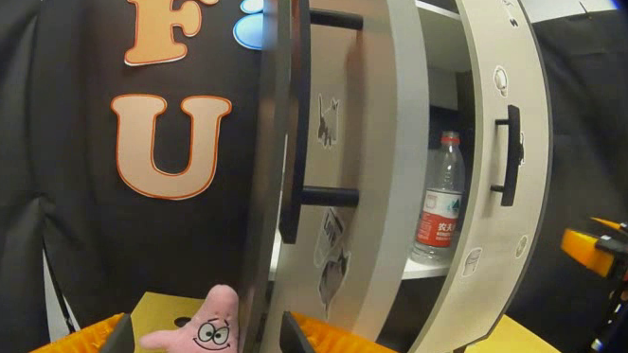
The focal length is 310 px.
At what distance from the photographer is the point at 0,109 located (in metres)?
0.429

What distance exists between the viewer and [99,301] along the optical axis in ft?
2.372

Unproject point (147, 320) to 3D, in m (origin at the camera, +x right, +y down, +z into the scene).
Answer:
(-0.399, 0.443, 0.624)

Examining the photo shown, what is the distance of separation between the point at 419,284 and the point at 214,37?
924 millimetres

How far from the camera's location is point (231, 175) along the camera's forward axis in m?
0.776

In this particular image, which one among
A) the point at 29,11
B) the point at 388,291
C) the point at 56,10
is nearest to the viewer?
the point at 388,291

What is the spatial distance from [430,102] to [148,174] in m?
0.774

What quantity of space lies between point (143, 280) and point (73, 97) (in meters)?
0.664

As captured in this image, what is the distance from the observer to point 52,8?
0.530 metres

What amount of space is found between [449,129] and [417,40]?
71.4cm

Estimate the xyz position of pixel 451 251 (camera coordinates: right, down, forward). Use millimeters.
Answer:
(241, 135, 462)

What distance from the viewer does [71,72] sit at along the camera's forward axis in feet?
1.952

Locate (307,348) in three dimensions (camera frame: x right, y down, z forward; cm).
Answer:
(0.4, 7.9, 10.7)

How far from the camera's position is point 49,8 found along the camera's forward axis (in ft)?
1.722

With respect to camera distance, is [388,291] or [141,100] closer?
[388,291]

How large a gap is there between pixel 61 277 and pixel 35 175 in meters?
0.387

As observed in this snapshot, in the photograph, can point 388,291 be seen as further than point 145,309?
No

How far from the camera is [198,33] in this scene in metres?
0.706

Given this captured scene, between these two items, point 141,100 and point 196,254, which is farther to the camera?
point 196,254

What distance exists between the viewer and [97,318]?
28.55 inches

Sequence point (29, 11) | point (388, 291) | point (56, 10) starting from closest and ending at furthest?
point (388, 291)
point (29, 11)
point (56, 10)

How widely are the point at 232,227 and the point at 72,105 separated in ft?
1.990

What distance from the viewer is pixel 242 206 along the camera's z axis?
0.798 metres
